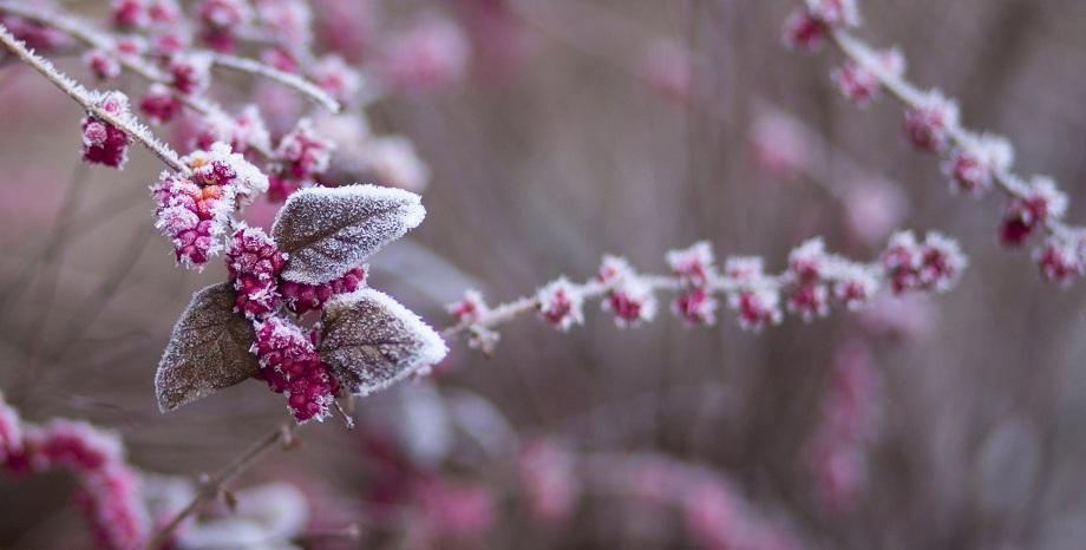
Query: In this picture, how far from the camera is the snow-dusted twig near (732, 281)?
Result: The camera is separated from the snow-dusted twig near (732, 281) by 26.7 cm.
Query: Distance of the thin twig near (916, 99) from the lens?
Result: The range from the camera to the thin twig near (916, 99) is 27.8 cm.
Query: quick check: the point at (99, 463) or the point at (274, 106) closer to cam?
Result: Measured from the camera, the closer of the point at (99, 463) and the point at (274, 106) is the point at (99, 463).
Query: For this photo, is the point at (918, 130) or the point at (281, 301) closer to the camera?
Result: Of the point at (918, 130) and the point at (281, 301), the lower depth value goes to the point at (281, 301).
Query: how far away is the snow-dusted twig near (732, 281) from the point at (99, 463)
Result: The actual distance between the point at (99, 463) and the snow-dusted twig near (732, 281) is close to 14.6 cm.
